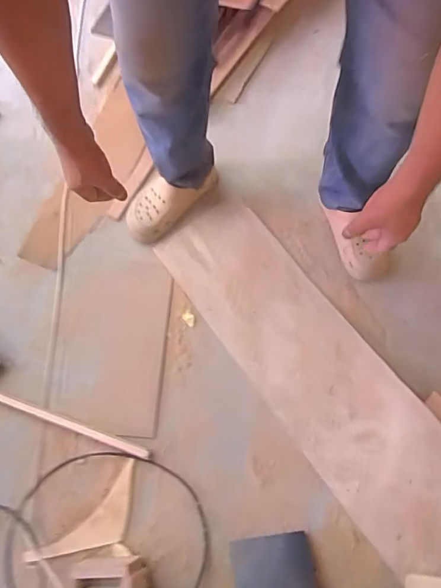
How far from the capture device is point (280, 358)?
0.91 meters

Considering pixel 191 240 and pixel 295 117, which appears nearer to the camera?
pixel 191 240

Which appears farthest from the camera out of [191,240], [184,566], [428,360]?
[191,240]

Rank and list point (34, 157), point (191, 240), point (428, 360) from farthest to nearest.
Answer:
point (34, 157), point (191, 240), point (428, 360)

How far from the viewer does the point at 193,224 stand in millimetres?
987

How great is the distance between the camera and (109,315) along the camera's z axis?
971 millimetres

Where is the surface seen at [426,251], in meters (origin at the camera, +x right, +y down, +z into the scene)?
(0.473, -0.097, 0.961)

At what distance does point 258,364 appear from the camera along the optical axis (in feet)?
2.95

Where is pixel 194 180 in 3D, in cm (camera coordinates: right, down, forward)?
(-6.0, -25.9, 95.5)

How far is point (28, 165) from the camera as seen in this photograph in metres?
1.07

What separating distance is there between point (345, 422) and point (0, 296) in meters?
0.81

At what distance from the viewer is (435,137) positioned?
16.31 inches

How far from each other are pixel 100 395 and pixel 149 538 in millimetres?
298

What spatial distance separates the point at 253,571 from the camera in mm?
757

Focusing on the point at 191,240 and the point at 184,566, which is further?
the point at 191,240

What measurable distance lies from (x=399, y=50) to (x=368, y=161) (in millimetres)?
228

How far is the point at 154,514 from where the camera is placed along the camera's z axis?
0.81 meters

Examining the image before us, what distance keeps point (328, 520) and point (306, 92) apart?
1003 mm

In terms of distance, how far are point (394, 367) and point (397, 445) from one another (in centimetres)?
15.5

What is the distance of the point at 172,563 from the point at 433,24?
931mm

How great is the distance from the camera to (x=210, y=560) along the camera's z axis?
30.87 inches

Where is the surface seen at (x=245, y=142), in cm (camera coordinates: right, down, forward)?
(6.5, -38.8, 107.2)

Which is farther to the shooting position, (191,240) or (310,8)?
(310,8)
